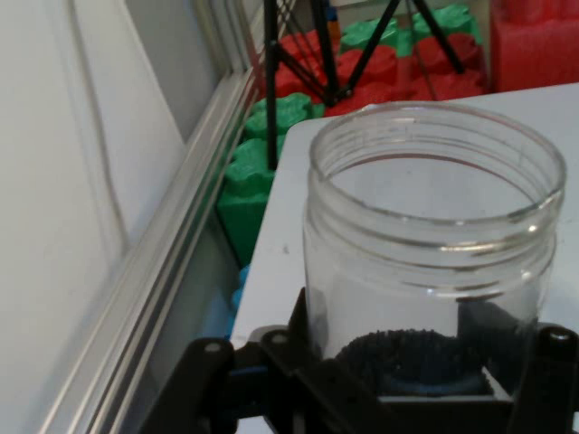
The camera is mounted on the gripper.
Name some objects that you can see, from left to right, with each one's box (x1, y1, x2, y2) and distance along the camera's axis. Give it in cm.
green plastic block: [217, 192, 269, 267], 90.9 cm
green plastic block: [224, 139, 273, 197], 88.0 cm
green plastic block: [244, 108, 311, 140], 99.3 cm
green plastic block: [252, 92, 312, 117], 102.9 cm
black tripod: [264, 0, 464, 170], 97.1 cm
red plastic block: [276, 65, 305, 98], 110.0 cm
green plastic block: [277, 135, 286, 161], 94.6 cm
red plastic block: [280, 31, 320, 60], 118.4 cm
green plastic block: [313, 103, 326, 118], 101.3 cm
red plastic block: [325, 82, 393, 117], 98.1 cm
red plastic block: [337, 46, 398, 86], 104.5 cm
green plastic block: [341, 19, 399, 52], 117.8 cm
green plastic block: [397, 29, 413, 58], 114.2 cm
red plastic block: [412, 70, 485, 100], 92.7 cm
green plastic block: [413, 5, 475, 41], 112.1 cm
red plastic block: [413, 33, 484, 78], 100.3 cm
red plastic block: [491, 0, 579, 91], 77.7 cm

